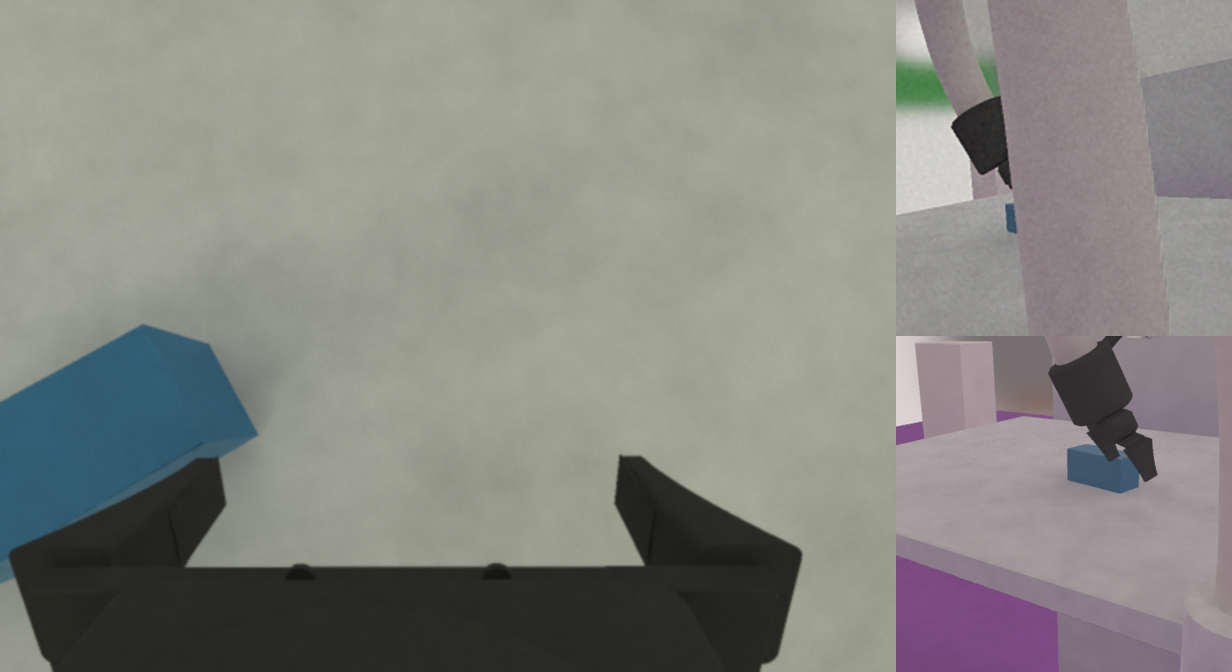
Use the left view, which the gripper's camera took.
Which way should I jog the tool to line it up with the block, left or right?
A. left B. right
A.
please estimate depth for the block
A. 2.5 inches B. 12.0 inches C. 5.5 inches D. 26.1 inches
C.
